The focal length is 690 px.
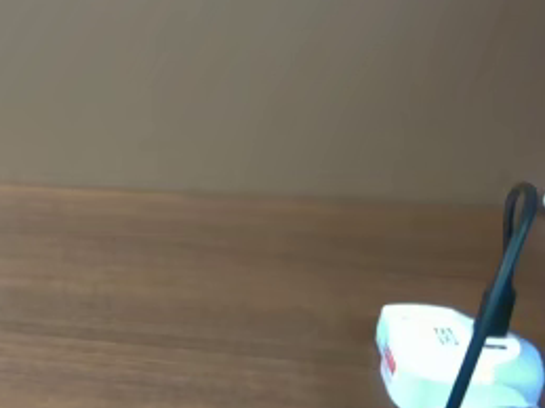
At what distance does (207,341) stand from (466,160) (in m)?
0.333

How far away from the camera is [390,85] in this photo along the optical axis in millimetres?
623

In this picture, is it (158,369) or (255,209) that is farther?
(255,209)

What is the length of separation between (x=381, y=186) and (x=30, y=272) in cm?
33.4

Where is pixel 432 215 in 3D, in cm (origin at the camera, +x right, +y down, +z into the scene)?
(13.4, 1.0, 64.6)

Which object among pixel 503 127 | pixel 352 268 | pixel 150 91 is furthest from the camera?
pixel 503 127

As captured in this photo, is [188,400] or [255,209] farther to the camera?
[255,209]

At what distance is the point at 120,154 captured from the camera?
620 millimetres

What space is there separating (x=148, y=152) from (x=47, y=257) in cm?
16.1

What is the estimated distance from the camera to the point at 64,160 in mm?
615

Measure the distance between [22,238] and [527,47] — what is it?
0.443m

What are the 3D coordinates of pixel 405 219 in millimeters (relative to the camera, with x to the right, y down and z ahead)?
(109, 14, 631)

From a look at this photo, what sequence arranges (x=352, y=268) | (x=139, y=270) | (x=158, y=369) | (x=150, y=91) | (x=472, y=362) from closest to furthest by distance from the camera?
(x=472, y=362) < (x=158, y=369) < (x=139, y=270) < (x=352, y=268) < (x=150, y=91)

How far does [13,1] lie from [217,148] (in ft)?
0.727

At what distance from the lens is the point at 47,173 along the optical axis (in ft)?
2.028

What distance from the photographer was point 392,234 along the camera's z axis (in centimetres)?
60.2

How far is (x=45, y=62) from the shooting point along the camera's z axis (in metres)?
0.576

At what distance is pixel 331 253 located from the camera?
559 mm

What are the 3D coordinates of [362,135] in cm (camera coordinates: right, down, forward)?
(7.6, -6.0, 63.9)

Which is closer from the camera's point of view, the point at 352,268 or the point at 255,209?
the point at 352,268

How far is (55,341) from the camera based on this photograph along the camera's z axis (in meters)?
0.409

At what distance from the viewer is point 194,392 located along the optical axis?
386 mm

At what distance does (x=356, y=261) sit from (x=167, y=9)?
257 millimetres
